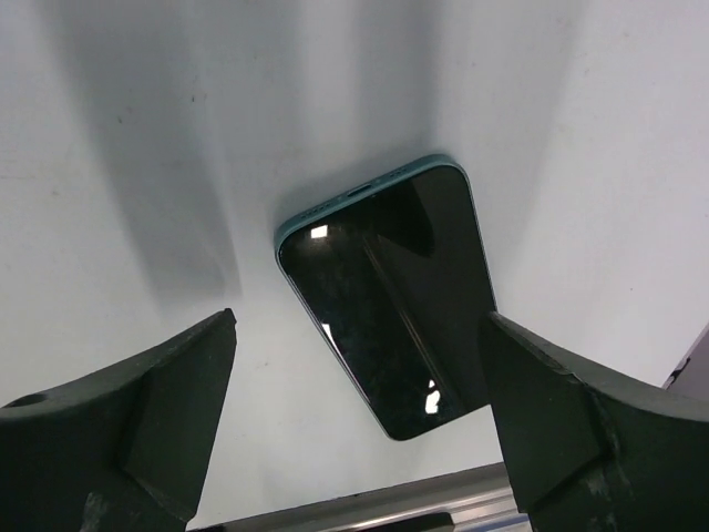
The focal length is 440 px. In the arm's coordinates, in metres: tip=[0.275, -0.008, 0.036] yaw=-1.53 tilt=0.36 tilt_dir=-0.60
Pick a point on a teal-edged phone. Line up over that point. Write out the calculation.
Teal-edged phone: at (382, 263)
Spot straight below the gripper: (346, 288)
Offset right in the image ≈ 0.013 m
Offset up in the image ≈ 0.009 m
Image right, in the arm's axes = (cos(yaw), sin(yaw)) = (cos(-1.53), sin(-1.53)) = (0.041, -0.999)
Image up, in the arm's axes = (-sin(yaw), cos(yaw)) = (0.999, 0.041)
Move = offset right × image right + offset up × image up = 0.013 × (0.041, -0.999) + 0.009 × (0.999, 0.041) = (0.010, -0.013) m
New position = tip + move = (0.275, -0.008) + (0.010, -0.013) = (0.285, -0.021) m
Length of the move = √(0.010² + (-0.013)²) = 0.016 m
Lined up before the move (within 0.02 m)? 0.016 < 0.02, so yes
